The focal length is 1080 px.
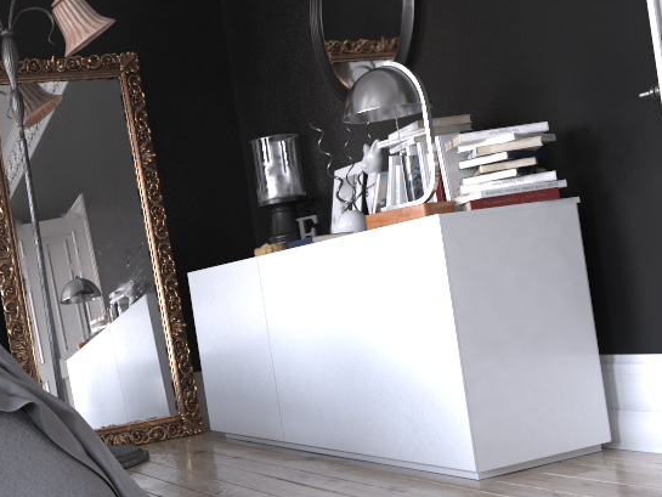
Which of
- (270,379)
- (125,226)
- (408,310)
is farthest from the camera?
(125,226)

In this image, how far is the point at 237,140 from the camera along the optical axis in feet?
21.1

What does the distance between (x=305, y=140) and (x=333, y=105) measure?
0.37 metres

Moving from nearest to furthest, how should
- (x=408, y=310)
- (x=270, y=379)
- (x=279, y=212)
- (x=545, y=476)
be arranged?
1. (x=545, y=476)
2. (x=408, y=310)
3. (x=270, y=379)
4. (x=279, y=212)

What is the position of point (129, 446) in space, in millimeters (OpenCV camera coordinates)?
(-1000, 984, 5250)

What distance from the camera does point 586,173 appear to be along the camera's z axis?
3.87m

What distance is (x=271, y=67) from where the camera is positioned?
5.96 meters

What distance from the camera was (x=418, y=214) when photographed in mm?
3767

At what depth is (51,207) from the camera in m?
5.78

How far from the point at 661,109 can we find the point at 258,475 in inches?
79.1

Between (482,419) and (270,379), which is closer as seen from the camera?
(482,419)

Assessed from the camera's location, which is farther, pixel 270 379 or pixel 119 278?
pixel 119 278

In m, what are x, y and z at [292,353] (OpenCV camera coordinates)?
(-0.17, 0.45, 4.61)

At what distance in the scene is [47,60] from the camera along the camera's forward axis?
5.92 metres

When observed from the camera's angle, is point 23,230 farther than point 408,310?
Yes

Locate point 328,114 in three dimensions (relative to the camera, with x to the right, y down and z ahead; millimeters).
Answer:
(-16, -666, 5455)

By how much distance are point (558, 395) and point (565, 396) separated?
31 mm

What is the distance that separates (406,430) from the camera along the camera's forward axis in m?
3.84

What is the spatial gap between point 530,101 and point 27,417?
2.17 meters

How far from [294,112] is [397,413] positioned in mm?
2351

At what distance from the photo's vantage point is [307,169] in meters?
5.72

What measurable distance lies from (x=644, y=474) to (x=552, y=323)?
0.59m

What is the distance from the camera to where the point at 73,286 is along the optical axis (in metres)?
5.75
